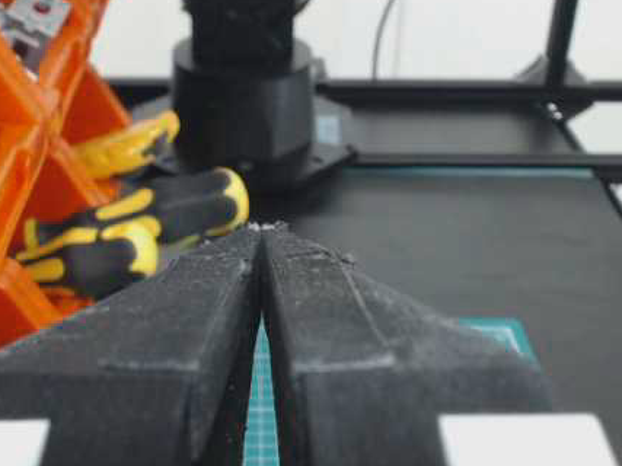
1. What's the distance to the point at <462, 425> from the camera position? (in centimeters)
9 cm
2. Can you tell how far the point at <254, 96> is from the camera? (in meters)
0.77 m
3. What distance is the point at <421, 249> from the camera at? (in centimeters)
72 cm
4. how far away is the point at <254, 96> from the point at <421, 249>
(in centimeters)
19 cm
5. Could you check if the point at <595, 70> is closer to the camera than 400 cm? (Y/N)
Y
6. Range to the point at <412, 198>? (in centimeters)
79 cm
